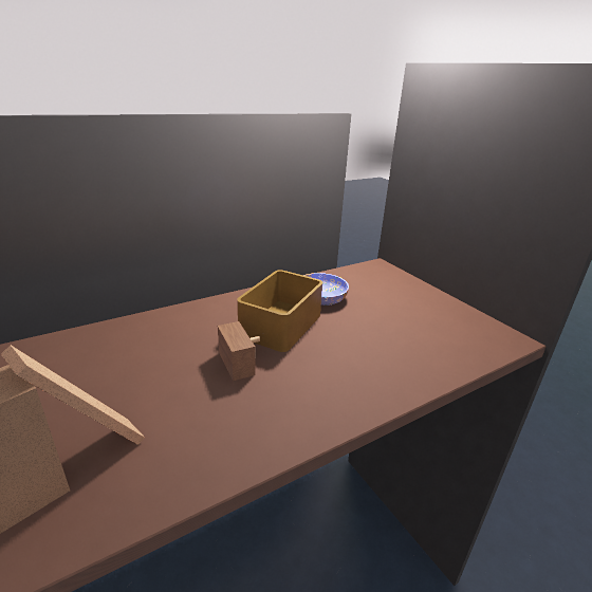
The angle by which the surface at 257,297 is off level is 90°.
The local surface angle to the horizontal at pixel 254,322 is 90°.
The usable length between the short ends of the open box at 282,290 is 17 cm.
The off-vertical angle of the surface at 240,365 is 0°.
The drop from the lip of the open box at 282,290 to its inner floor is 8 cm.
